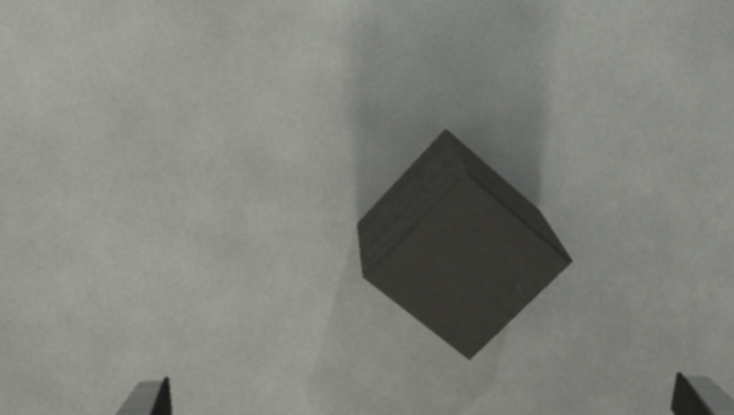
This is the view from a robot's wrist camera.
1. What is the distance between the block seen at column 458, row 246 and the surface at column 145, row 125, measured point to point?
around 8.6 cm
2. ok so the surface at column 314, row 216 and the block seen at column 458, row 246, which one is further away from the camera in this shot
the surface at column 314, row 216
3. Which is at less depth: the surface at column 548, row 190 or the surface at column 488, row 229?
the surface at column 488, row 229
